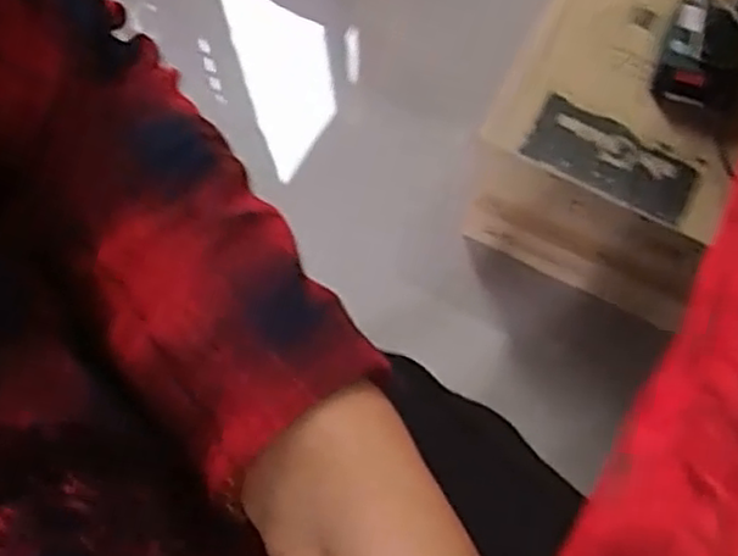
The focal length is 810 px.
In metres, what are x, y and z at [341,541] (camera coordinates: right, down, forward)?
(-0.007, 0.067, 0.206)

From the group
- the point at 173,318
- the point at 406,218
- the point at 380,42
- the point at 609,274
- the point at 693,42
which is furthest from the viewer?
the point at 380,42

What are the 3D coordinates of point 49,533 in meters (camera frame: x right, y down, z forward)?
(-0.098, 0.078, 0.251)

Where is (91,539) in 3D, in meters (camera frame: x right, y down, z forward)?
(-0.088, 0.083, 0.261)

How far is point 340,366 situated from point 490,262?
70.5 cm

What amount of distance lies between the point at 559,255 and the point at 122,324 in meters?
0.66

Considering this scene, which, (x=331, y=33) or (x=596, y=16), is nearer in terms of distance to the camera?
(x=596, y=16)

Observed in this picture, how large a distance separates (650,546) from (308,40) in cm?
170.6

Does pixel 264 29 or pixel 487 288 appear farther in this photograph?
pixel 264 29

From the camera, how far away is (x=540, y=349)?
0.88 m

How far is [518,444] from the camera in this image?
1.445 ft

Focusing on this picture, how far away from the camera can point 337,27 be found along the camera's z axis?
1810 mm

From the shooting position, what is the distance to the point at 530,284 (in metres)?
0.90

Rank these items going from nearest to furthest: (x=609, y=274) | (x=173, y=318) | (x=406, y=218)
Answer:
1. (x=173, y=318)
2. (x=609, y=274)
3. (x=406, y=218)

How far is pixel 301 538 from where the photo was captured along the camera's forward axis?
0.715ft

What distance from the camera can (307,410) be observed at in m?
0.23

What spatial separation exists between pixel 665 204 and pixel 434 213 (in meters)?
0.28

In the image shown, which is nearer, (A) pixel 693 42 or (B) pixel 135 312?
(B) pixel 135 312

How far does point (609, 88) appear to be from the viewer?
2.585 ft

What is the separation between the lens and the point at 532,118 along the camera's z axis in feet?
2.54

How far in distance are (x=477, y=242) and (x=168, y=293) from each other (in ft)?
2.32

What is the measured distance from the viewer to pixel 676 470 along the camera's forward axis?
0.34 metres

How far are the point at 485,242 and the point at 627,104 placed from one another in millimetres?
225
